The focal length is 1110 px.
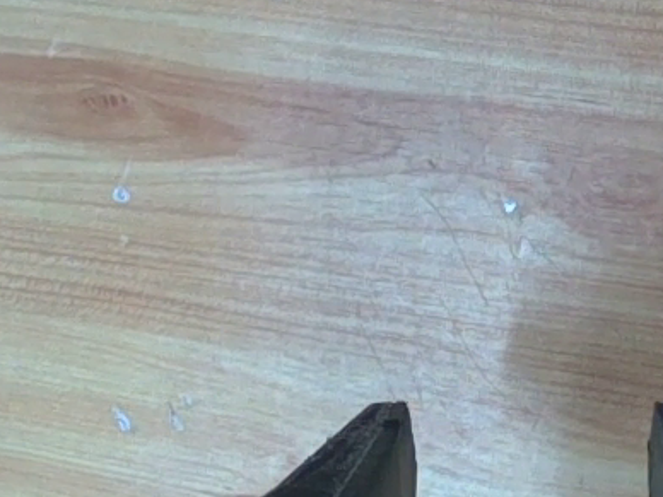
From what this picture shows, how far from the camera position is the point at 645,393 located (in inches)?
6.43

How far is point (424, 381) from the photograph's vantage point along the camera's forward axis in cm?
17.9

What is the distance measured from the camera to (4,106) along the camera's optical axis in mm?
206

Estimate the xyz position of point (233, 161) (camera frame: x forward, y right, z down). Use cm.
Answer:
(18.8, -1.5, -1.4)

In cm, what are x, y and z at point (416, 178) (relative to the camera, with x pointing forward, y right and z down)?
(17.5, 1.4, -1.1)

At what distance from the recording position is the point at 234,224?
0.190m

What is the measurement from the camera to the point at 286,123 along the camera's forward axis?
18.3 cm

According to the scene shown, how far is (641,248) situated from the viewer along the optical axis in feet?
0.527

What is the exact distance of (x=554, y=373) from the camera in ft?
0.555

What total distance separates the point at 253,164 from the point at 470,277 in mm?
41

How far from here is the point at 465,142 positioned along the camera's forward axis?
0.170 m

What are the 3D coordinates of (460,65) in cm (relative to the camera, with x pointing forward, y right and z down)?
(16.9, 2.0, -2.8)

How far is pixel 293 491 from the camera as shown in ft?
0.371

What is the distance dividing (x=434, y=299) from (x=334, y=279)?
1.8 centimetres
